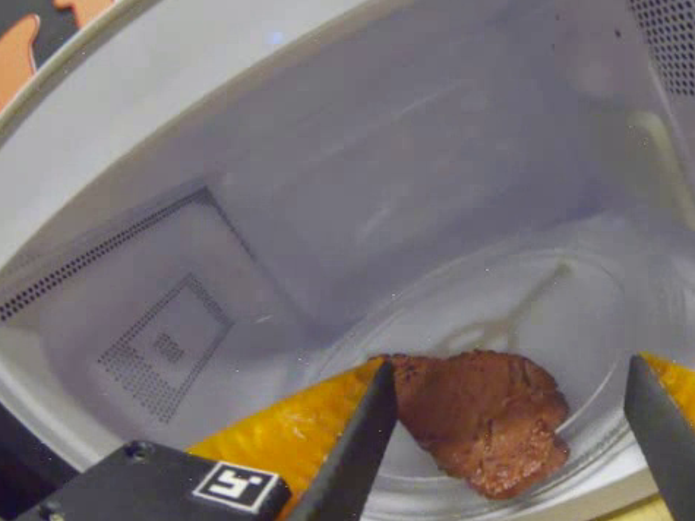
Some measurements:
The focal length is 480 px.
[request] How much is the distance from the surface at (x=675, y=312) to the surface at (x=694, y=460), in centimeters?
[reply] 13.9 centimeters.
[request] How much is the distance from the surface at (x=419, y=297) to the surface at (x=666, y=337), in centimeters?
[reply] 20.4 centimeters.
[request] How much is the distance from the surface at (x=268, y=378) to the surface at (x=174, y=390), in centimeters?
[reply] 9.2 centimeters.
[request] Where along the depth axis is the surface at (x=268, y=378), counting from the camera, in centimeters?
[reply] 32.9 centimeters.
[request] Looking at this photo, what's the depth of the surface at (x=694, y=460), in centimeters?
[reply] 7.4 centimeters.
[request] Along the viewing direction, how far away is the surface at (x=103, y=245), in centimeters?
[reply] 24.6 centimeters.
